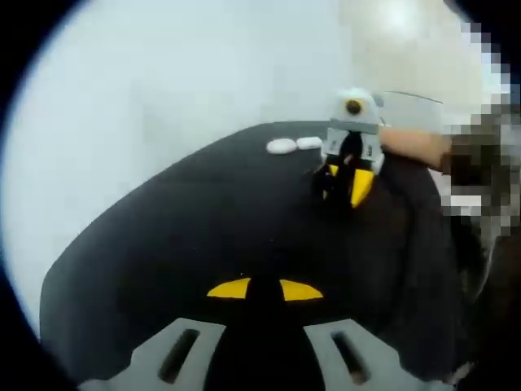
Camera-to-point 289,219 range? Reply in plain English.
The depth of point 289,219 is 18.6 cm.
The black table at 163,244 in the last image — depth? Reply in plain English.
As far as I can tell, the black table at 163,244 in the last image is 18.6 cm from the camera.
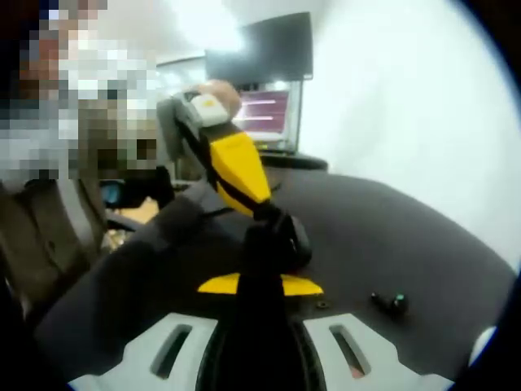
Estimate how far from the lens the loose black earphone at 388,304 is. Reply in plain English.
Along the camera's viewing axis, the loose black earphone at 388,304 is 8.8 cm out.
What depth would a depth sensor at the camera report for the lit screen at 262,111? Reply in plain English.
The camera's distance to the lit screen at 262,111 comes out to 76.0 cm.
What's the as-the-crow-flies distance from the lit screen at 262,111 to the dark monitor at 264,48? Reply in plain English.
The distance from the lit screen at 262,111 to the dark monitor at 264,48 is 33.7 cm.
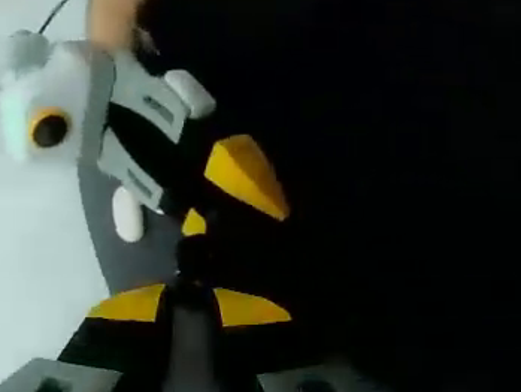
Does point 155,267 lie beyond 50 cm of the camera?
No
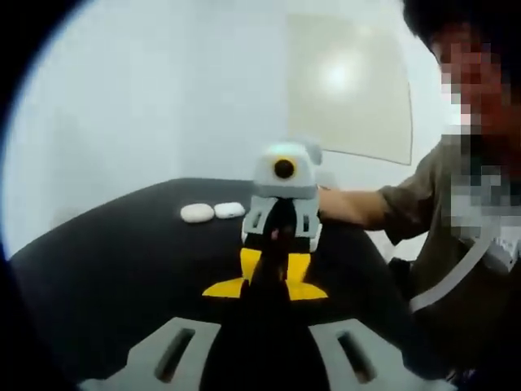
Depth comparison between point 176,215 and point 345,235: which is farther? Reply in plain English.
Between point 176,215 and point 345,235, the more distant from the lens is point 176,215.
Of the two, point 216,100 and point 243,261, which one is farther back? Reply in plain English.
Out of point 216,100 and point 243,261, the one further from the camera is point 216,100.
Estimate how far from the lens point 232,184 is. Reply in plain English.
The camera sees point 232,184 at a depth of 63.9 cm.
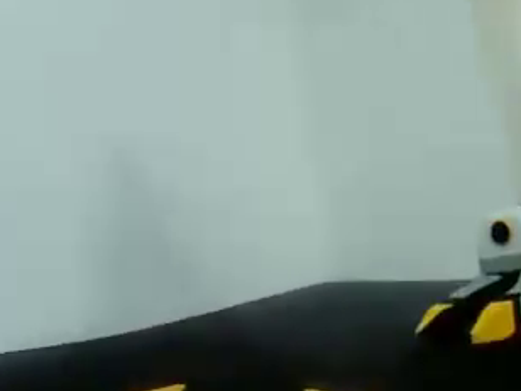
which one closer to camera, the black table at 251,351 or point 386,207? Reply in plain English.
Between the black table at 251,351 and point 386,207, the one more in the foreground is the black table at 251,351.
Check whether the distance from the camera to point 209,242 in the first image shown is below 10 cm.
No
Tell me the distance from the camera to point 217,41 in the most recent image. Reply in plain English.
Along the camera's viewing axis, point 217,41 in the most recent image is 75.0 cm out.
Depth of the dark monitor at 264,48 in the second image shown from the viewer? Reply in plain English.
As far as I can tell, the dark monitor at 264,48 in the second image shown is 59.7 cm from the camera.
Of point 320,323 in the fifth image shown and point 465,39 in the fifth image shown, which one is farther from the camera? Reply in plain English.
In terms of distance to the camera, between point 465,39 in the fifth image shown and point 320,323 in the fifth image shown the larger belongs to point 465,39 in the fifth image shown.
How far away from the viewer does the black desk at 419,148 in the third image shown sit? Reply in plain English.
The distance from the camera to the black desk at 419,148 in the third image shown is 10.3 cm.
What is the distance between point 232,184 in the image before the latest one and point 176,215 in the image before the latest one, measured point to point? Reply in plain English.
Measured in 3D, the distance from point 232,184 in the image before the latest one to point 176,215 in the image before the latest one is 33.5 cm.
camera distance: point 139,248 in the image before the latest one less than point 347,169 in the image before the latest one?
Yes
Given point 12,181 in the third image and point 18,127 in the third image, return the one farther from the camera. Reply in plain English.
Given point 12,181 in the third image and point 18,127 in the third image, the farther one from the lens is point 12,181 in the third image.
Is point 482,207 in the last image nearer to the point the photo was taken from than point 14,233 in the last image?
No
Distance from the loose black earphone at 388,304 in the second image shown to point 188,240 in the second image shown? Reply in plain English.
The vector from point 188,240 in the second image shown to the loose black earphone at 388,304 in the second image shown has a length of 20.1 cm.
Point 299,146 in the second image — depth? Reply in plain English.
The scene depth at point 299,146 in the second image is 212.6 cm.
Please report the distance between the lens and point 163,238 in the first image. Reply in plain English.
From the lens, point 163,238 in the first image is about 19.7 cm away.
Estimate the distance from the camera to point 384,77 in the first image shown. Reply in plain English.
The z-distance from the camera to point 384,77 in the first image shown is 40.6 cm.
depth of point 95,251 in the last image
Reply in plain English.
Point 95,251 in the last image has a depth from the camera of 50.2 cm.
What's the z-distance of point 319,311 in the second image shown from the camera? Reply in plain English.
The depth of point 319,311 in the second image shown is 6.3 cm.
